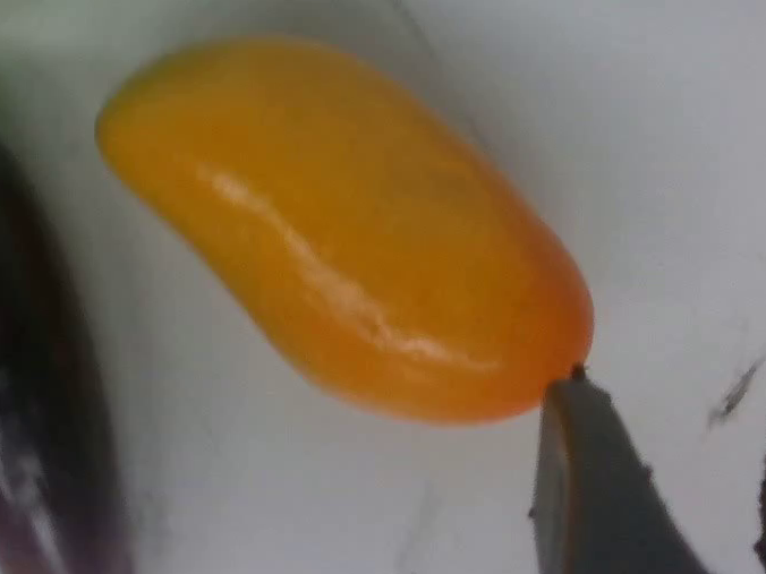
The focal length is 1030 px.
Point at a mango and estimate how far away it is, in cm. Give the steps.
Pixel: (346, 223)
Opposite edges: (192, 48), (527, 411)
Span in the image = √((527 - 192)² + (411 - 48)²) = 494 px
Real span ≈ 11.0 cm
Distance = focal length · real span / span in the image = 1030 · 11.0 / 494 = 22.9 cm
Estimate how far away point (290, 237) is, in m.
0.219
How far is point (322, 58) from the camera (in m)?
0.238
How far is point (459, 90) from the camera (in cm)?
27.4
